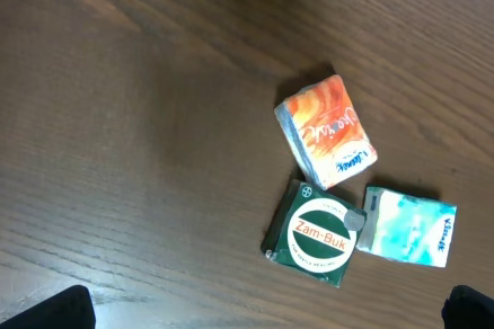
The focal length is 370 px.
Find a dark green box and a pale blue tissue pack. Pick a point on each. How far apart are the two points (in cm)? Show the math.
Dark green box: at (316, 227), depth: about 27.3 cm
Pale blue tissue pack: at (406, 234), depth: about 28.8 cm
Offset across the image: about 7.4 cm
Depth offset = 28.8 - 27.3 = 1.5 cm
Distance = sqrt(offset across the image^2 + depth offset^2) = sqrt(7.4^2 + 1.5^2) = 7.6 cm
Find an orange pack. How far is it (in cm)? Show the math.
Position in the image: (328, 142)
Edges: (304, 88), (346, 177)
Size in pixels = sqrt((346 - 304)^2 + (177 - 88)^2) = 98 px
Real size: about 7.2 cm
Distance = focal length * real size / size in pixels = 370 * 7.2 / 98 = 27.2 cm
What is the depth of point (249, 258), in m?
0.284
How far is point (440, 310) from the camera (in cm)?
33.3
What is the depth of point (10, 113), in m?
0.240
